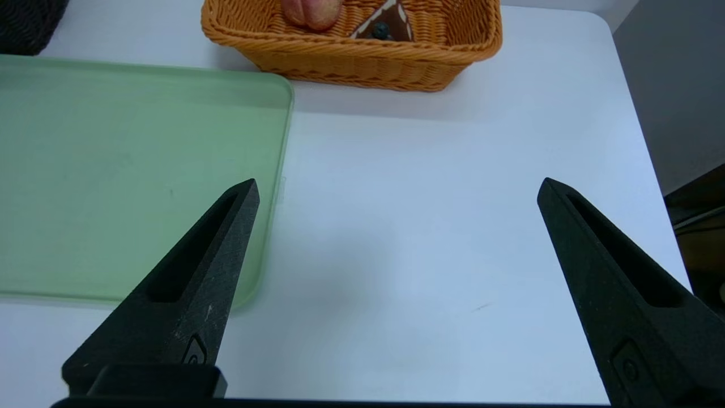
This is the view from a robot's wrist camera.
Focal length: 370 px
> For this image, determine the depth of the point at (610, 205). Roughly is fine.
380 mm.
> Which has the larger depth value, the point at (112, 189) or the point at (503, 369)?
The point at (112, 189).
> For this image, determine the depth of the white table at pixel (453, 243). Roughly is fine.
356 mm.
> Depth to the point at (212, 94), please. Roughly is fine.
417 mm.
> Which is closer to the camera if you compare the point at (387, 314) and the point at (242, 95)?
The point at (387, 314).
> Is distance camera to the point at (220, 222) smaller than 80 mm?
No.
